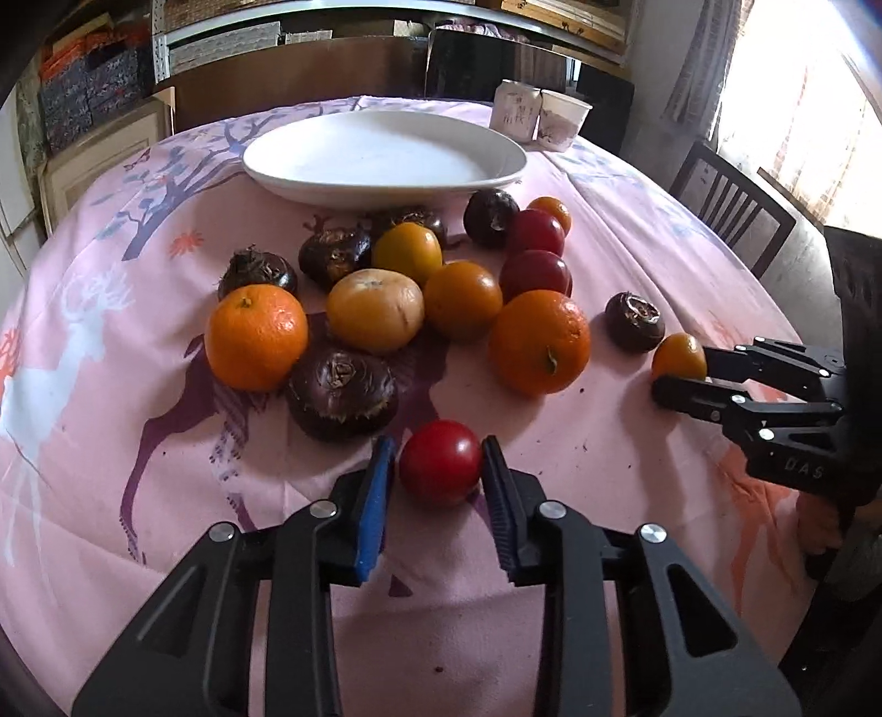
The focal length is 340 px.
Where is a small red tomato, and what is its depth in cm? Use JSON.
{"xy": [439, 463], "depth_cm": 10.2}
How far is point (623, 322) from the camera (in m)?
0.17
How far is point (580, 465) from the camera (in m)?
0.13
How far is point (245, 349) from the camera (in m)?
0.11
